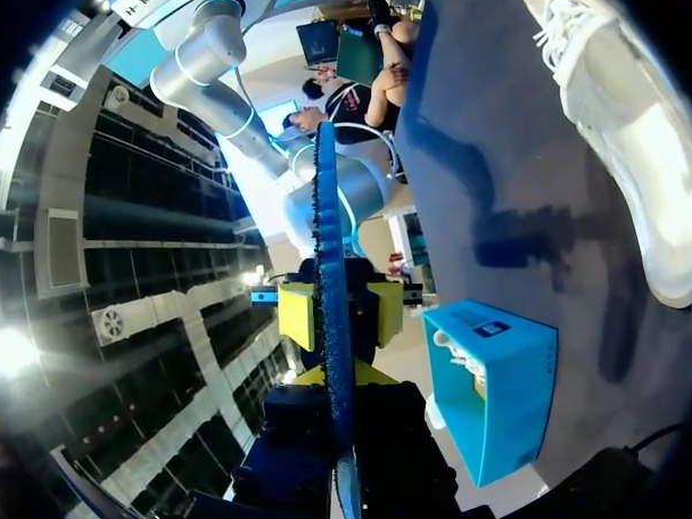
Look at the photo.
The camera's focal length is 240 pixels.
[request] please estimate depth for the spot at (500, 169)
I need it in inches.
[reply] 12.7
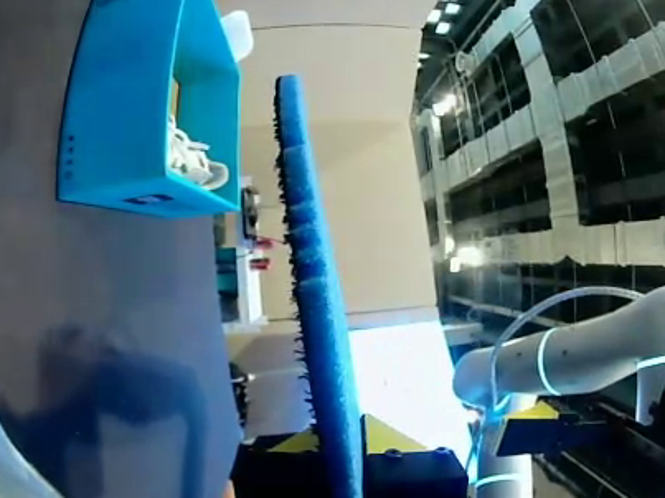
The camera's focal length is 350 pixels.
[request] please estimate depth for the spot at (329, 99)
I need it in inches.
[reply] 98.3
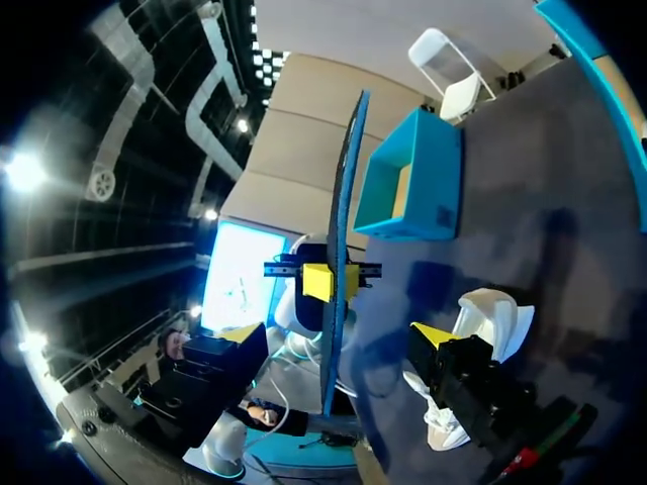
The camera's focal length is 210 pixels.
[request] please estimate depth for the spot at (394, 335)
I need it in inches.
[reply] 22.0
